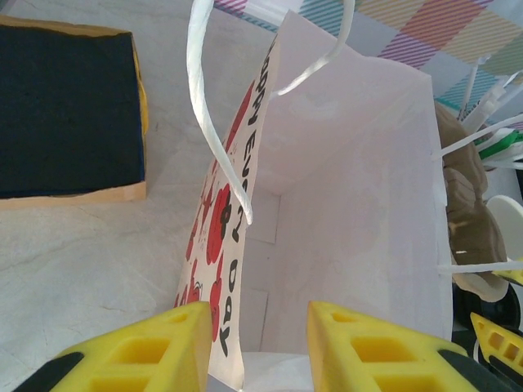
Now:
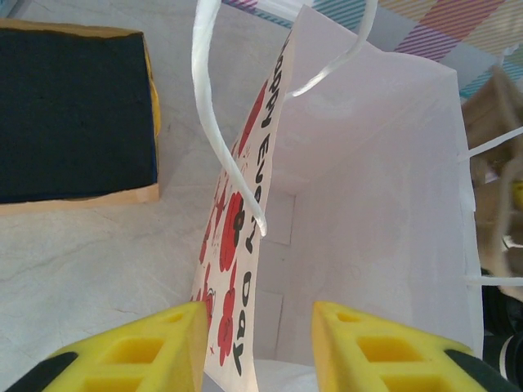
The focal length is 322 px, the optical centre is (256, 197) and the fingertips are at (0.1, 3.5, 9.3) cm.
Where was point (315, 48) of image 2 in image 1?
[298, 51]
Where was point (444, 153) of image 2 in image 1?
[419, 153]
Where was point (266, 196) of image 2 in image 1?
[251, 190]
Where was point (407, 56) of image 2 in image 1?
[385, 61]
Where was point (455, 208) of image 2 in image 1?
[429, 203]
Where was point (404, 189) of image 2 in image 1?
[382, 186]
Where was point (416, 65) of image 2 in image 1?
[394, 70]
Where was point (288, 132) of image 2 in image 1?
[273, 132]
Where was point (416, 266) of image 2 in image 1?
[393, 259]
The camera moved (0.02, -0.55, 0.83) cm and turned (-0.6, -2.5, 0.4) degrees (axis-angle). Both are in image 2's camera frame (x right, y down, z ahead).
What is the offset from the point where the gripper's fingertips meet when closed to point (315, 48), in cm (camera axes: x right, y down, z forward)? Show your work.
In image 1: (298, 51)
Lens distortion: small
With the camera's turn undone = (298, 51) rotated by (0.6, 2.5, -0.4) degrees = (312, 46)
Shift in x = 312 − 315 = -3 px, too small to triangulate
Estimated depth ≈ 19.9 cm
Right of the camera = (x − centre x) × depth ÷ focal length = (315 − 256) × 19.9 ÷ 322 = 3.6 cm
Down from the camera = (y − centre y) × depth ÷ focal length = (48 − 197) × 19.9 ÷ 322 = -9.2 cm
From the fingertips = (right, down, depth) − fingertips = (3.6, -9.2, 19.9) − (0.1, 3.5, 9.3) = (3.5, -12.7, 10.6) cm
Would the fingertips close on that exact spot? no
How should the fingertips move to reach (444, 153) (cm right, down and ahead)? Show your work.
In image 1: (419, 153)
Lens distortion: small
With the camera's turn undone = (419, 153) rotated by (0.6, 2.5, -0.4) degrees = (437, 147)
Shift in x = 437 − 444 = -7 px, too small to triangulate
Estimated depth ≈ 19.9 cm
Right of the camera = (x − centre x) × depth ÷ focal length = (444 − 256) × 19.9 ÷ 322 = 11.6 cm
Down from the camera = (y − centre y) × depth ÷ focal length = (153 − 197) × 19.9 ÷ 322 = -2.7 cm
From the fingertips = (right, down, depth) − fingertips = (11.6, -2.7, 19.9) − (0.1, 3.5, 9.3) = (11.5, -6.2, 10.6) cm
Would the fingertips close on that exact spot? no
